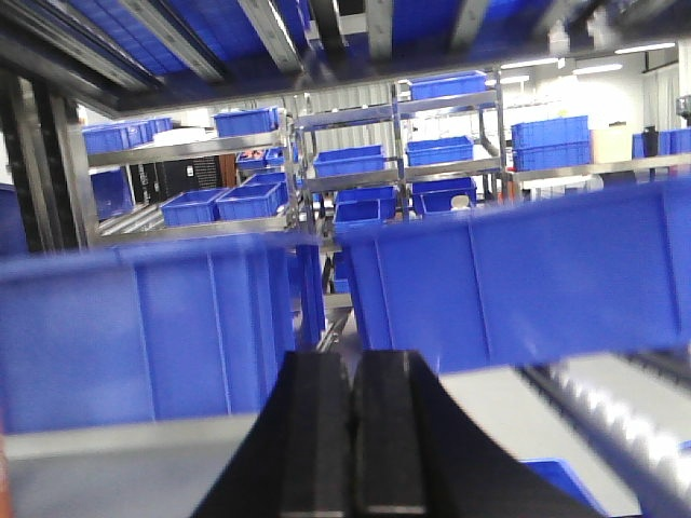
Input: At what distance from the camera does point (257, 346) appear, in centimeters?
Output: ~46.1 centimeters
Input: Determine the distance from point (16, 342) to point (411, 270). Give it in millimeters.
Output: ~375 millimeters
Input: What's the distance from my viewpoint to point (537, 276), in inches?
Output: ~22.1 inches
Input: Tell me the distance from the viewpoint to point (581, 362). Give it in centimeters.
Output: ~55.9 centimeters
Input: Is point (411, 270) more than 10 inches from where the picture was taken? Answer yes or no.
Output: yes
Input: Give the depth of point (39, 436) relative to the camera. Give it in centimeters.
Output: ~46.4 centimeters
